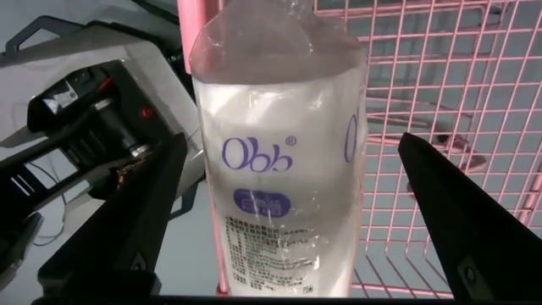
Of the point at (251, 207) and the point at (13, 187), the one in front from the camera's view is the point at (251, 207).
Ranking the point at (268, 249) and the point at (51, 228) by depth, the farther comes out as the point at (51, 228).
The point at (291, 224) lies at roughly 12 centimeters from the camera.
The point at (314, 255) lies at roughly 13 centimeters from the camera.
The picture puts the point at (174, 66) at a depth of 63 centimeters.
